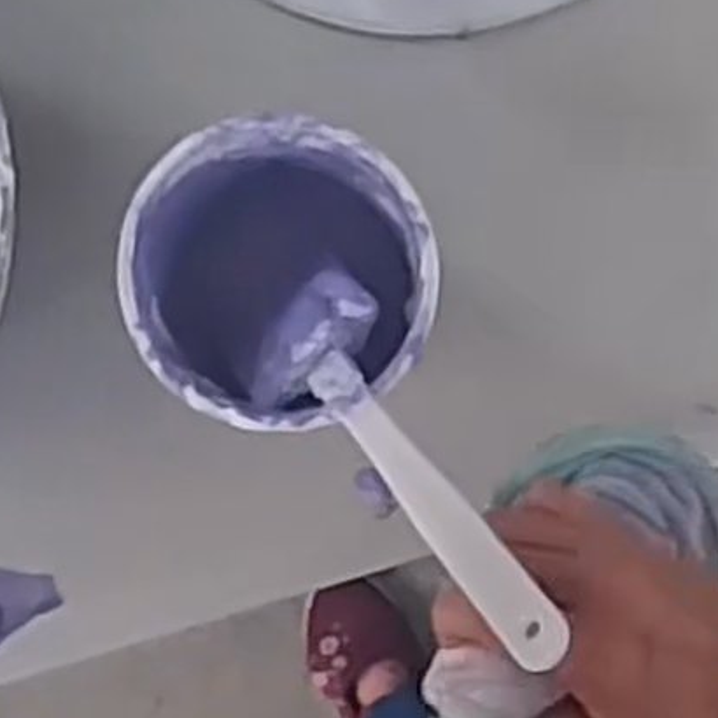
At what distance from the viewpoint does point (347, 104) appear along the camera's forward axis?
573 millimetres

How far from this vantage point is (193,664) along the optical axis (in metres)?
1.190

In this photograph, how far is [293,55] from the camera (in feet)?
1.869

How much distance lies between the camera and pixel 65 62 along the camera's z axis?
0.575m

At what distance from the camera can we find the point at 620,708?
39.5 centimetres

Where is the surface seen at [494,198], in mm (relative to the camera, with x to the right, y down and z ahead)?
(54, -63, 561)

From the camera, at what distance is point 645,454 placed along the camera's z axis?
46.2 cm

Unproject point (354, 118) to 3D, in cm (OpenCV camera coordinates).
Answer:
(-0.1, -9.5, 57.3)

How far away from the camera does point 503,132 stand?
0.558 metres

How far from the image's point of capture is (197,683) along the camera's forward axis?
119.2cm

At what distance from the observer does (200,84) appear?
578mm
